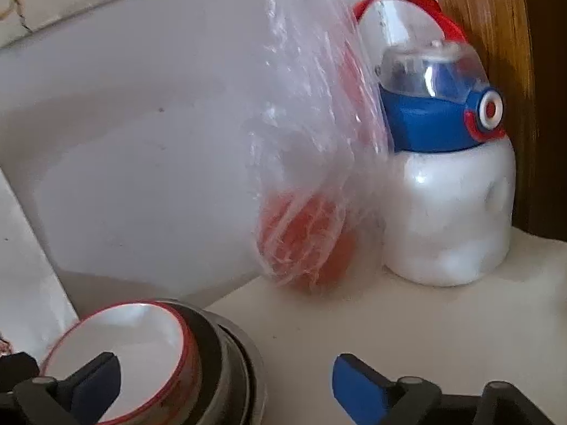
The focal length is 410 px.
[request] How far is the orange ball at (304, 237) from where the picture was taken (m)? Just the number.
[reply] 0.246
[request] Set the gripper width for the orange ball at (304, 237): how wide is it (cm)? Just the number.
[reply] 7.0
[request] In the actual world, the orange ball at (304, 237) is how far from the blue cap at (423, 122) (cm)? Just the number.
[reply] 10.0
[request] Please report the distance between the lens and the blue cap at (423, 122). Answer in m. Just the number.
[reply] 0.201
